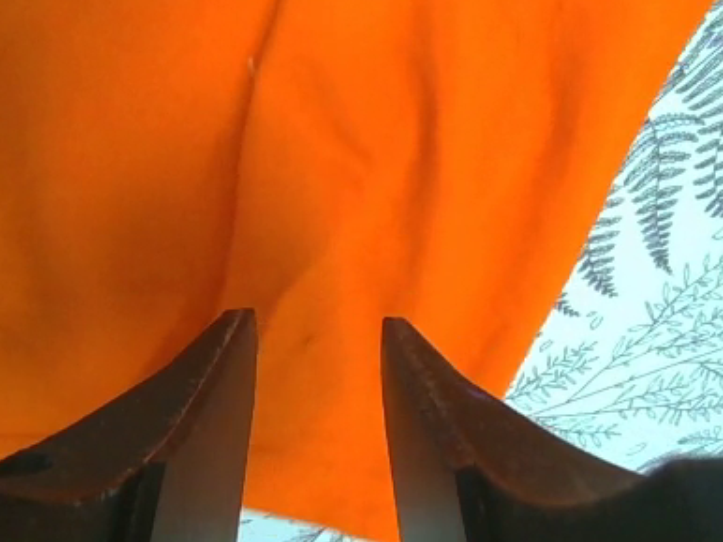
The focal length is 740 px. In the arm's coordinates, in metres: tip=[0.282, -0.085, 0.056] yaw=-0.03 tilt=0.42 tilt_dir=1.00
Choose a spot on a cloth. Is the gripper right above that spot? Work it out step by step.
Cloth: at (210, 45)
Spot straight below the gripper: (287, 252)
Offset right in the picture: about -0.014 m
Offset up in the picture: about 0.050 m
Picture right, in the arm's axes = (cos(yaw), sin(yaw)) = (cos(-0.03), sin(-0.03)) = (1.000, -0.030)
Picture up, in the arm's axes = (-sin(yaw), cos(yaw)) = (0.030, 1.000)
Move = offset right * picture right + offset up * picture up = -0.014 * (1.000, -0.030) + 0.050 * (0.030, 1.000) = (-0.013, 0.050) m
Target = tip + move = (0.282, -0.085) + (-0.013, 0.050) = (0.269, -0.035) m
Length of the move = sqrt((-0.013)^2 + 0.050^2) = 0.052 m
Lined up (within 0.02 m)? 0.052 >= 0.02, so no
